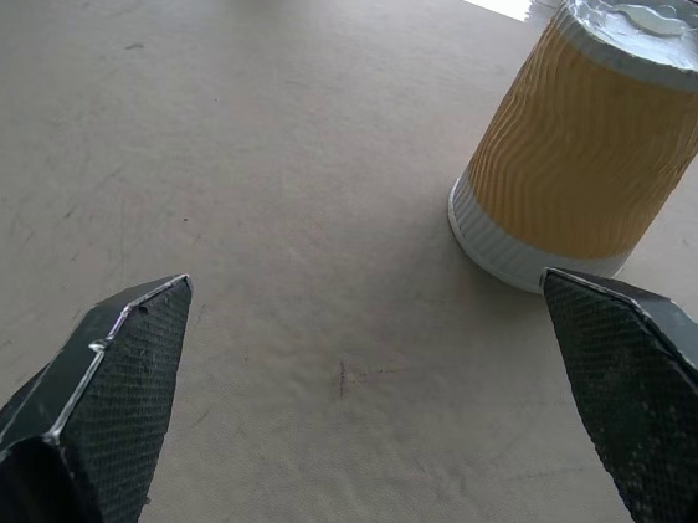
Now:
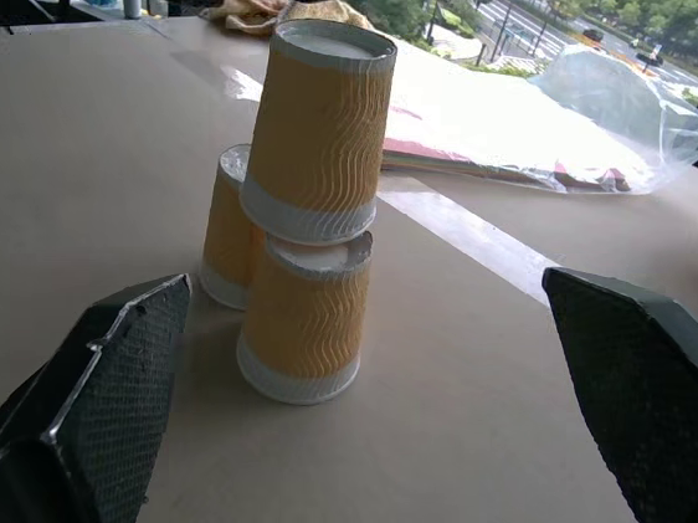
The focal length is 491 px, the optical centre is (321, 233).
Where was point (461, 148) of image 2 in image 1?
out of view
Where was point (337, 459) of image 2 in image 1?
[236, 151]
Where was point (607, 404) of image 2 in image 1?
on the gripper
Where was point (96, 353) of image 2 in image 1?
on the gripper
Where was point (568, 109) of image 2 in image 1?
out of view
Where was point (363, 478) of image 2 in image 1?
[268, 162]
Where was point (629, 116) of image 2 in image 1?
out of view
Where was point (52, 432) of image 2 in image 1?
on the gripper
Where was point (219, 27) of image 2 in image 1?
out of view
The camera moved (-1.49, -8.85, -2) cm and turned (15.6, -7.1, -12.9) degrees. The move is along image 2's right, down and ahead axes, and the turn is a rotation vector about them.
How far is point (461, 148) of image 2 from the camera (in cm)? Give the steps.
Match in image 1: out of view, so can't triangulate
Depth by eye ≈ 50.5 cm
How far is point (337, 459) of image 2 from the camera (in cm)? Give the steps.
Match in image 1: (236, 151)
Lens distortion: small
Corrected for the turn = (236, 151) rotated by (-15.6, 7.1, 12.9) degrees = (303, 275)
Shift in y = 275 - 459 = -184 px
Pixels from centre = 275 - 233 = 42 px
Depth = (focal length × move down - pixels from centre × move ahead) / shift = (491 × (-8.85) - 42 × (-2)) / (-184) = (-4345.35 - (-84)) / (-184) = -4261.35 / (-184) = 23.2 cm
